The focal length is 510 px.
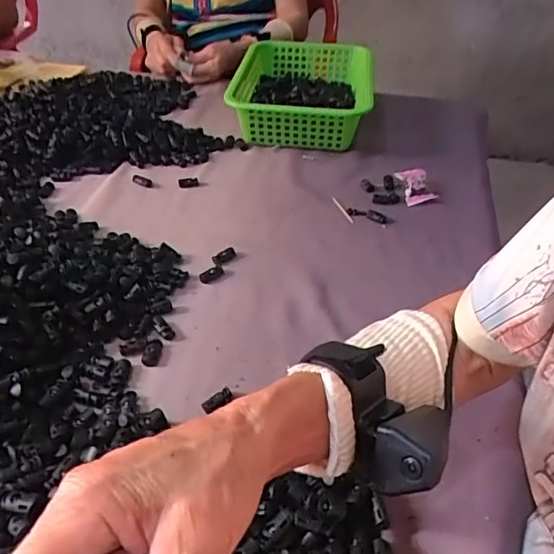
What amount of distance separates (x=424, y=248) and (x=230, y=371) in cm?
29.1

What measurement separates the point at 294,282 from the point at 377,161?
0.33 meters

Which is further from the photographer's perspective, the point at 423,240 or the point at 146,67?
the point at 146,67

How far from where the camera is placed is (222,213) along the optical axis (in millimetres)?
691

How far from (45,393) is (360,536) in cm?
27.7

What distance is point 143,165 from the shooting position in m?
0.75

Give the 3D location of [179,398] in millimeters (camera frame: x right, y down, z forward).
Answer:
(-87, 108, 455)

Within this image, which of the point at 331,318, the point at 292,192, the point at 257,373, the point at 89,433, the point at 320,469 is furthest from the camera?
the point at 292,192

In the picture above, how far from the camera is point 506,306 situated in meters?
0.31

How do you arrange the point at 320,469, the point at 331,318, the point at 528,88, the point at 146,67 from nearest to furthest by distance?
the point at 320,469 → the point at 331,318 → the point at 146,67 → the point at 528,88

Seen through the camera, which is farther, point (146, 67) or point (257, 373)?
point (146, 67)

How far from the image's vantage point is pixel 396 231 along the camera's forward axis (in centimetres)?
65.0

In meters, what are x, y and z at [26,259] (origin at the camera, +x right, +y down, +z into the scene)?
(-0.243, -0.017, 0.497)

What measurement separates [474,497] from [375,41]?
1.30m

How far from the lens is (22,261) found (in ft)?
1.61

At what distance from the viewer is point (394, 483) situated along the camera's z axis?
0.25m

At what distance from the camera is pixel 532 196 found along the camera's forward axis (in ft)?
5.64

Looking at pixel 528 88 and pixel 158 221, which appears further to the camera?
pixel 528 88

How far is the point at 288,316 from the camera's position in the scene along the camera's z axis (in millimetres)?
531

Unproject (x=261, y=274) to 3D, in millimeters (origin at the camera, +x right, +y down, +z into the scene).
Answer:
(-17, -3, 579)

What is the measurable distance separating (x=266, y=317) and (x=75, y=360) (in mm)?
188

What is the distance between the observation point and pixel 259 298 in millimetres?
550

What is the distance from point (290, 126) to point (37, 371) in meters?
0.51
